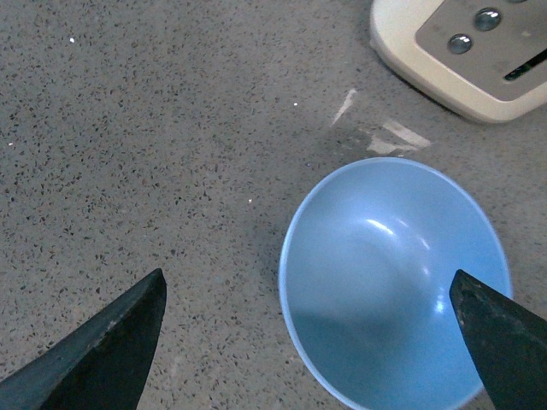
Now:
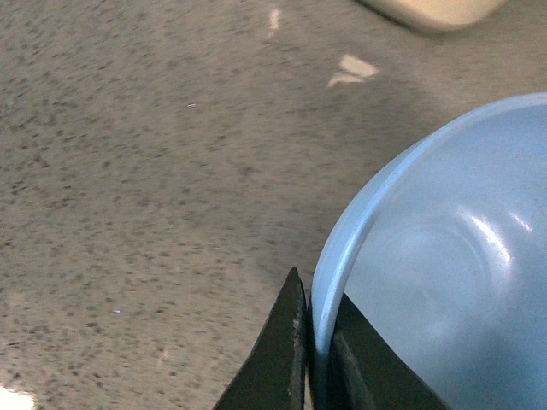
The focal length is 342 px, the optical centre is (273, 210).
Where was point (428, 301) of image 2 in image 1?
hidden
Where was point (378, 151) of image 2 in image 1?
hidden
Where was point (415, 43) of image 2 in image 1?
[466, 128]
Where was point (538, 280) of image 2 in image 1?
out of view
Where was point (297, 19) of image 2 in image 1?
[381, 106]
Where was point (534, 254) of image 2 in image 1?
out of view
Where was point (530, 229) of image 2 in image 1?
out of view
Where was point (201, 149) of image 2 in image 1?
hidden
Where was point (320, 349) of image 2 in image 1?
on the gripper
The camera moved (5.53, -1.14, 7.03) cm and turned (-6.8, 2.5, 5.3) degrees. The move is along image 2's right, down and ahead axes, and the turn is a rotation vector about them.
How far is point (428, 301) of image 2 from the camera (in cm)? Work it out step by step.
In image 1: hidden, so can't triangulate
Estimated depth ≈ 13.7 cm
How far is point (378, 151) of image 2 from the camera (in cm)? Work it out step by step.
In image 1: hidden, so can't triangulate
Estimated depth ≈ 20.4 cm
